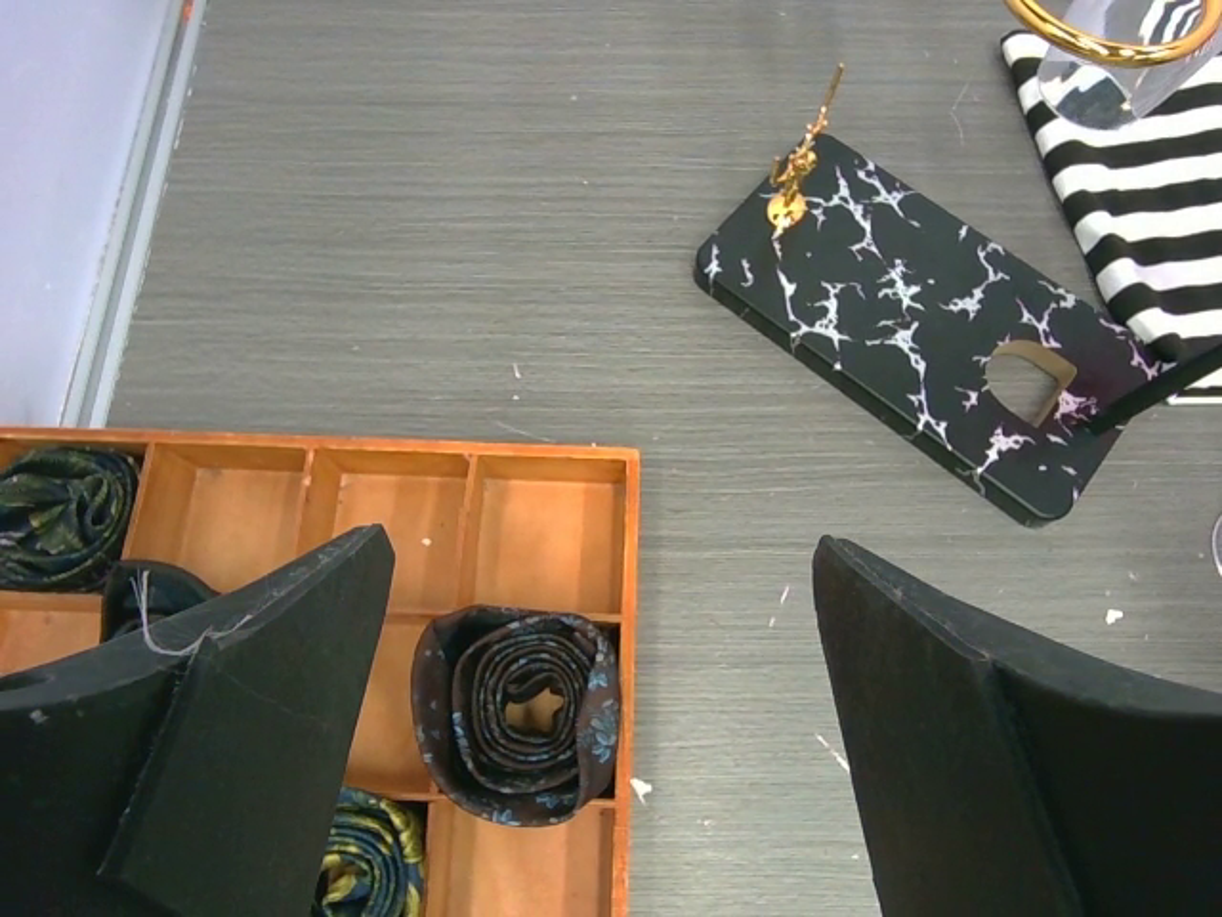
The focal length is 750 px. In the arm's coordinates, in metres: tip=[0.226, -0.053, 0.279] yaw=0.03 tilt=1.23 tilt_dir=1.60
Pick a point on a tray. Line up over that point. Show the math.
Tray: at (527, 526)
Spot straight below the gripper: (601, 652)
Error right in the picture ≈ -0.042 m
Error up in the picture ≈ 0.075 m
Picture right, in the arm's axes = (cos(yaw), sin(yaw)) = (cos(0.03), sin(0.03)) = (1.000, 0.030)
Picture up, in the arm's axes = (-sin(yaw), cos(yaw)) = (-0.030, 1.000)
Move = error right × picture right + error up × picture up = -0.042 × (1.000, 0.030) + 0.075 × (-0.030, 1.000) = (-0.044, 0.074) m
Target = tip + move = (0.226, -0.053) + (-0.044, 0.074) = (0.182, 0.021) m
Length of the move = √((-0.044)² + 0.074²) = 0.086 m
Already lined up (within 0.02 m)? 0.086 ≥ 0.02, so no
